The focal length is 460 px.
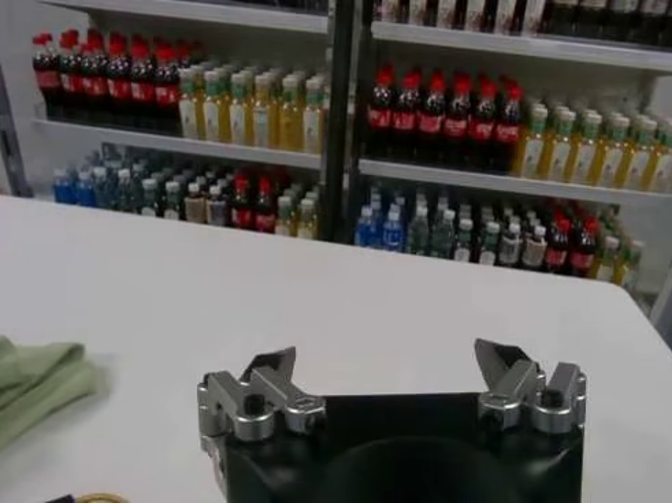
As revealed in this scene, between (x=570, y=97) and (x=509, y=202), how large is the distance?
37.5 centimetres

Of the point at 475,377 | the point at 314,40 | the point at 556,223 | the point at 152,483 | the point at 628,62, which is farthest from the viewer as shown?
the point at 314,40

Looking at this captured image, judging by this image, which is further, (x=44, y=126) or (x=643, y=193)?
(x=44, y=126)

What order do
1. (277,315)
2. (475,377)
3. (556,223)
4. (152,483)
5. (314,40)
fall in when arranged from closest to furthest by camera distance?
1. (152,483)
2. (475,377)
3. (277,315)
4. (556,223)
5. (314,40)

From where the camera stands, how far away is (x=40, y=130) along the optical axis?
1.45 m

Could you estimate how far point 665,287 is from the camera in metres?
1.10

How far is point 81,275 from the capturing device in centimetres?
53.1

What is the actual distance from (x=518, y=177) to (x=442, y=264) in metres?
0.77

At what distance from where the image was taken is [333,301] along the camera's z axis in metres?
0.51

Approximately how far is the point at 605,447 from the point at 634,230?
4.240ft

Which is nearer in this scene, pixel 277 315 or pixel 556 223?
pixel 277 315

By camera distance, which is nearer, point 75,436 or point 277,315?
point 75,436

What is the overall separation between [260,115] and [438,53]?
0.58m

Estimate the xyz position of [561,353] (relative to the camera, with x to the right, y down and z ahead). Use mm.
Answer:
(233, 105, 446)

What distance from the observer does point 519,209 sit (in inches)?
56.06

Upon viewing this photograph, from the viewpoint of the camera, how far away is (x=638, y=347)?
18.05 inches

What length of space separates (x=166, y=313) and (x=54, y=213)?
12.44 inches

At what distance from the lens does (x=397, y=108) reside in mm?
1243

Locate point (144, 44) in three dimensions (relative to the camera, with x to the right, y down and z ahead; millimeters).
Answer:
(-546, -595, 1357)

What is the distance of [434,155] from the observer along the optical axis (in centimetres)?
127.8

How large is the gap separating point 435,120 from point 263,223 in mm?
598

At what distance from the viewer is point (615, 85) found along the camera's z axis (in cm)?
139.3

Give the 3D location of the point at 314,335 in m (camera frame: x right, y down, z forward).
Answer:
(-0.021, 0.084, 0.453)
